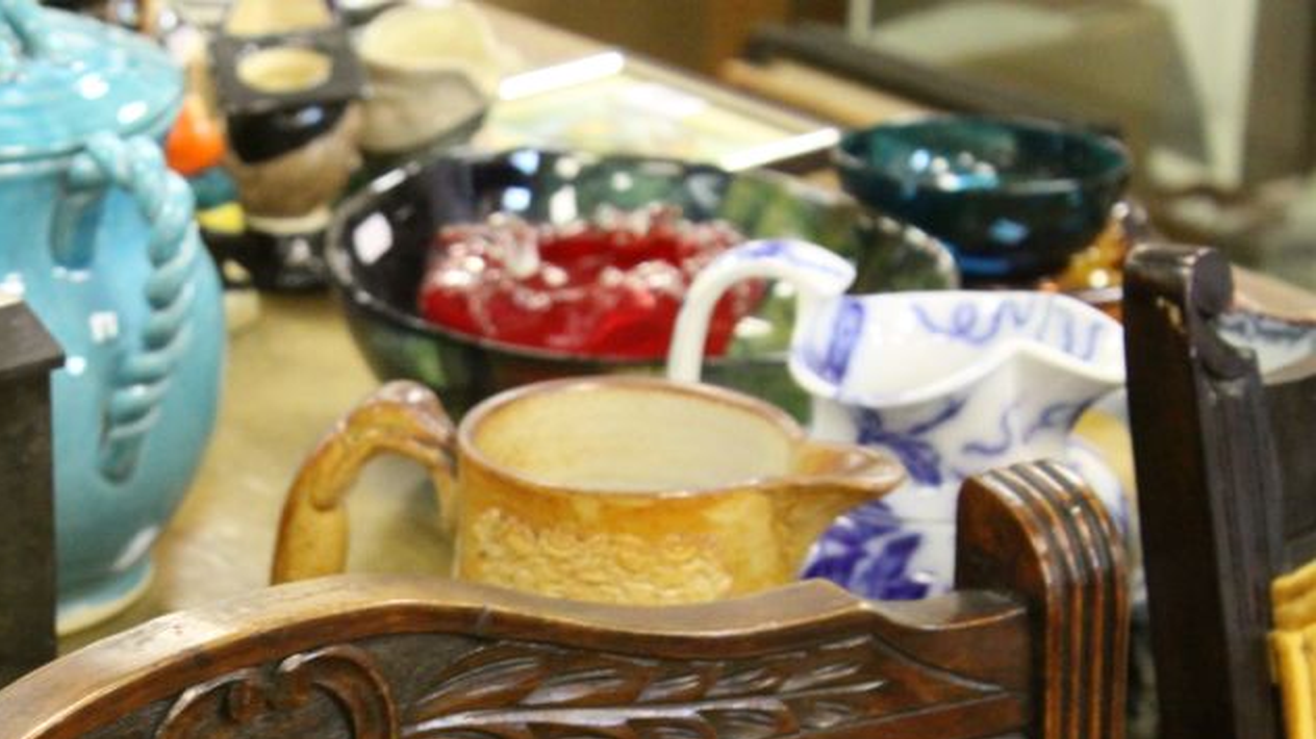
What does the dark glass bowl at (573, 192) measure lengthwise?
approximately 0.25 m
What does the stoneware jug at (592, 486) measure lengthwise?
approximately 0.19 m
What does the blue glass bowl at (990, 188) measure lengthwise?
approximately 0.12 m
From the camera's point of view, which is nearer: the dark glass bowl at (573, 192) or the blue and white china jug at (923, 396)?
the blue and white china jug
Distance from the dark glass bowl at (573, 192) to the blue and white china jug at (923, 396)?
approximately 0.43 m
